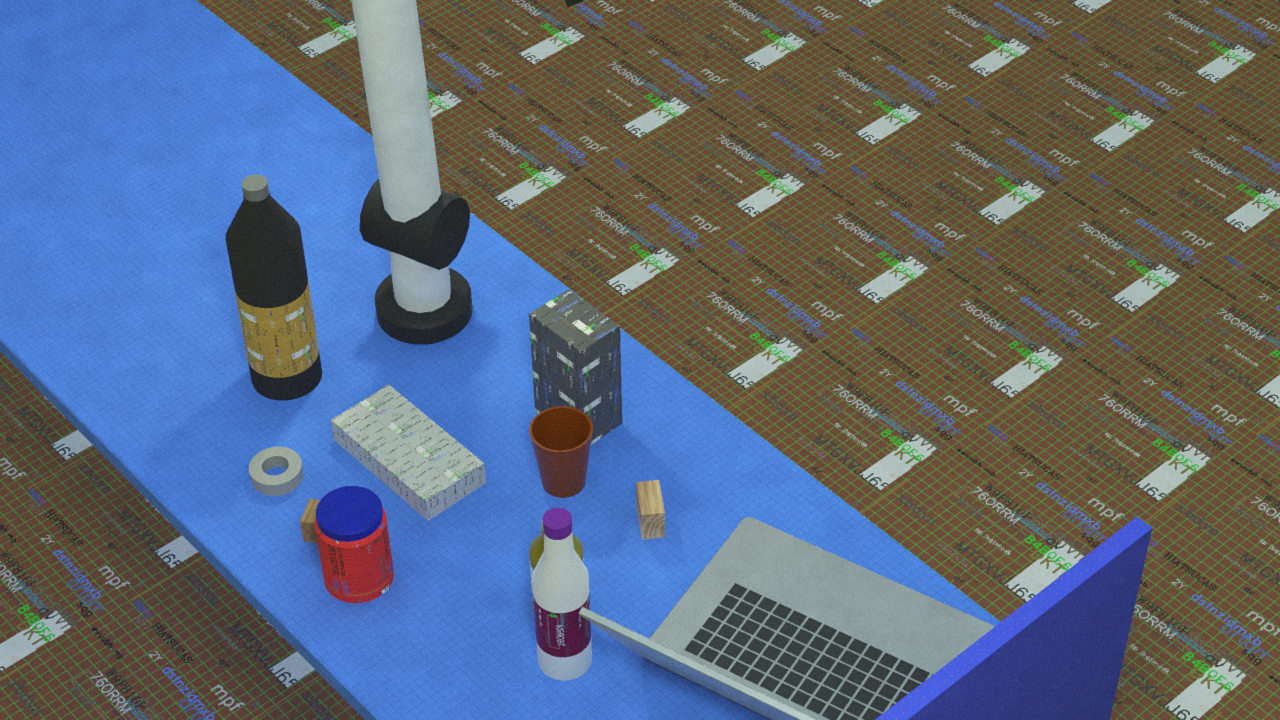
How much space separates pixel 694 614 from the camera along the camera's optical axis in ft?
8.23

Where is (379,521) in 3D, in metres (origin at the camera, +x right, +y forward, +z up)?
(-0.286, 2.478, -0.177)

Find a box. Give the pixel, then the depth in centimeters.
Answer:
[408, 452], 266.0 centimeters

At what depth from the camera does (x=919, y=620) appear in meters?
2.50

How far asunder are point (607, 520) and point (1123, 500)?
4.309ft

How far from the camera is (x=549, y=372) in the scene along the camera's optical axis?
2.68m

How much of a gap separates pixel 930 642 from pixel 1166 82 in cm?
226.4

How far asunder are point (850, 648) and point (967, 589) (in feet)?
3.57

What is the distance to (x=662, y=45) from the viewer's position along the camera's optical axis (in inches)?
179.15

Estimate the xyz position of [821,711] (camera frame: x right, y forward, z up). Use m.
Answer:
(0.194, 2.411, -0.376)

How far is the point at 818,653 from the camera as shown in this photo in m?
2.47

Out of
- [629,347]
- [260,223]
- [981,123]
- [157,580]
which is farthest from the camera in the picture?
[981,123]

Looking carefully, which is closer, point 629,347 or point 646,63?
point 629,347

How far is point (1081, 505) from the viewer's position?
11.956 feet

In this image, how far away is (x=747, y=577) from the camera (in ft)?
8.35

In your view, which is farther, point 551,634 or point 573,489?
point 573,489

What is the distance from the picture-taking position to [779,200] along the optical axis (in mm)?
4199

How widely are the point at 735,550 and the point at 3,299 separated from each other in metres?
1.03

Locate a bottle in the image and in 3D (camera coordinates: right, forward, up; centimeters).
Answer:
(561, 602), at (-8.2, 236.8, -25.5)
